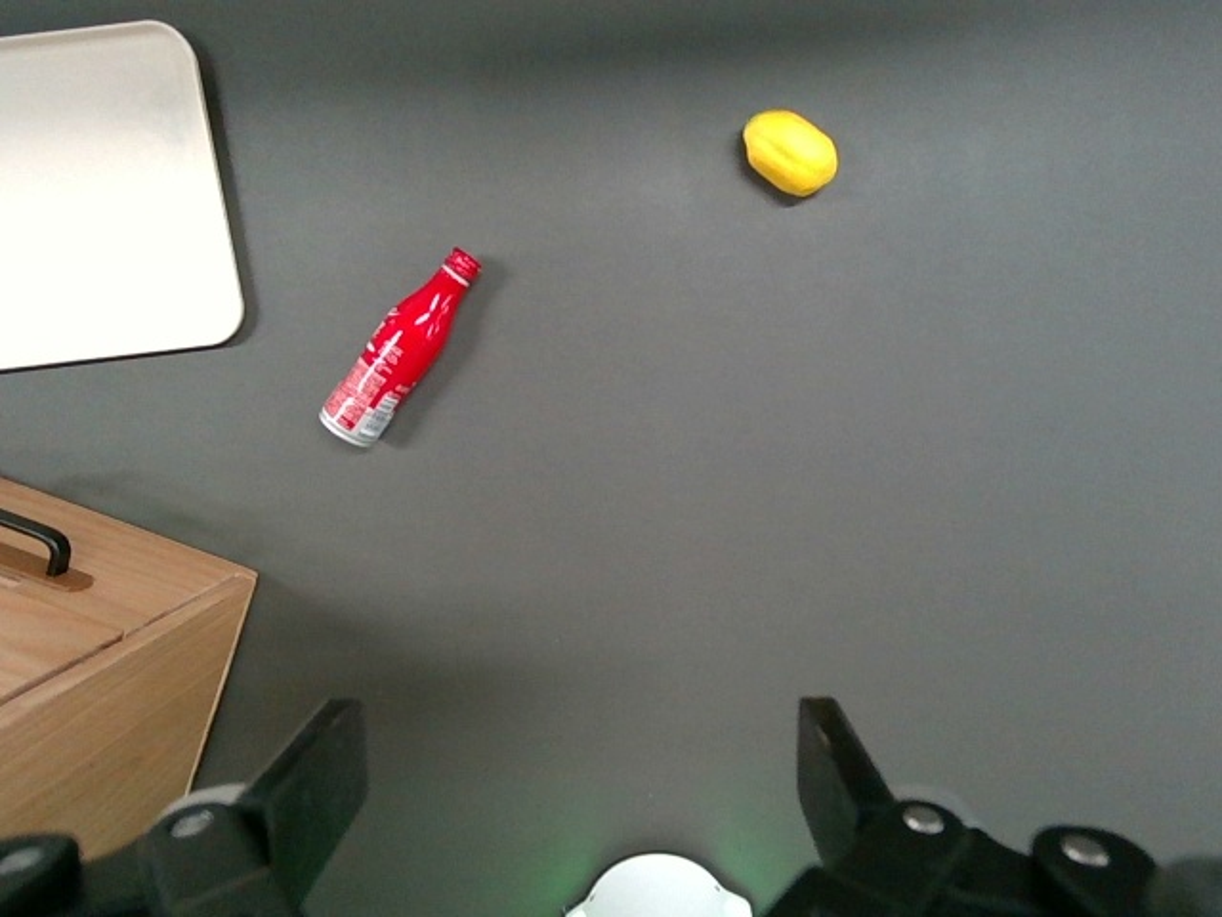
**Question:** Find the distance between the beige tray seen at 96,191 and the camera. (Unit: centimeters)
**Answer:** 63.3 centimeters

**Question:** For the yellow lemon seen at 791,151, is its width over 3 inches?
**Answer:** No

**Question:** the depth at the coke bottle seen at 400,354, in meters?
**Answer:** 0.613 meters

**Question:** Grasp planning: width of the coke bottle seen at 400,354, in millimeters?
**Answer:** 51 millimeters

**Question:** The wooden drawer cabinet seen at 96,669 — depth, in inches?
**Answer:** 18.6 inches

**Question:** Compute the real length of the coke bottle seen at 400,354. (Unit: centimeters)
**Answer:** 19.1 centimeters

